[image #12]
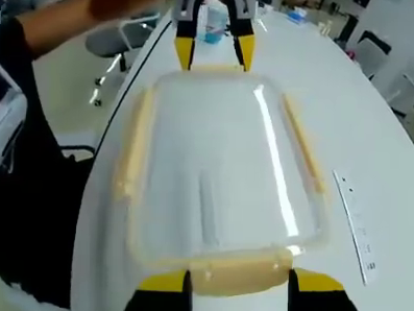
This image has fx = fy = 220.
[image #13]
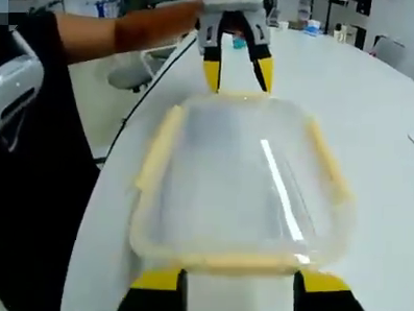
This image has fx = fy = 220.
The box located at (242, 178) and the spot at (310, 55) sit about 79.5 cm from each other.
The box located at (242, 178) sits 25.4 cm from the camera.
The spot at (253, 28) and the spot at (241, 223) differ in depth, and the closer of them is the spot at (241, 223).
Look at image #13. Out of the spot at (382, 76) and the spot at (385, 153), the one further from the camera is the spot at (382, 76).
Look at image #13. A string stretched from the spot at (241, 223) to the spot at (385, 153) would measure 28.3 cm.
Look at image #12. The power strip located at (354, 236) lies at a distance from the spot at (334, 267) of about 10.0 cm.
